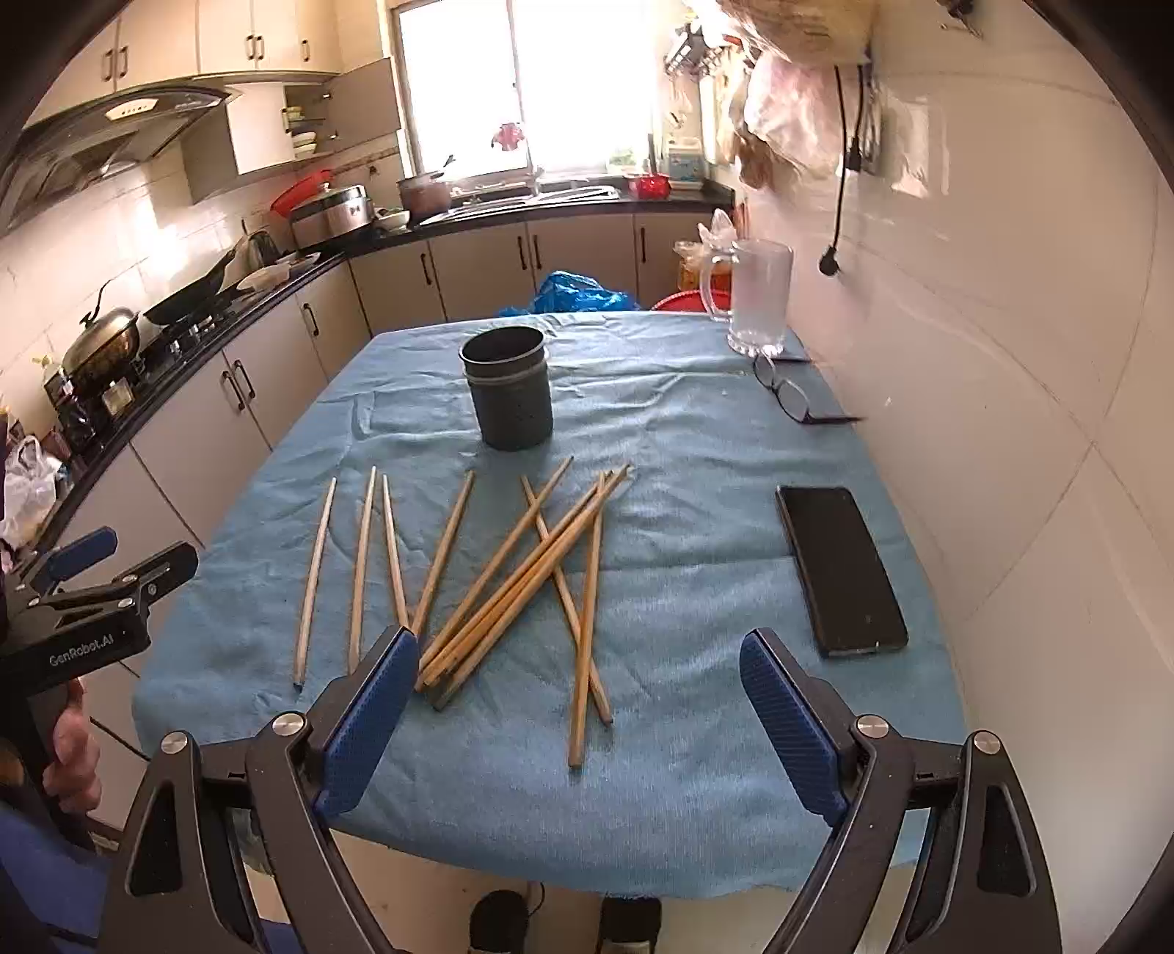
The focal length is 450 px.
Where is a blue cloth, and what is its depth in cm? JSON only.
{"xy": [682, 803], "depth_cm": 20.7}
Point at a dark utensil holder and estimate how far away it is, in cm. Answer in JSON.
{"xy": [507, 379], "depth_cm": 37.9}
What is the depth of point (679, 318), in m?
0.65
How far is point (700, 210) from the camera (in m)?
1.23
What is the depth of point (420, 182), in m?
1.43
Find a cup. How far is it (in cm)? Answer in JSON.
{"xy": [760, 263], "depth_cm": 46.4}
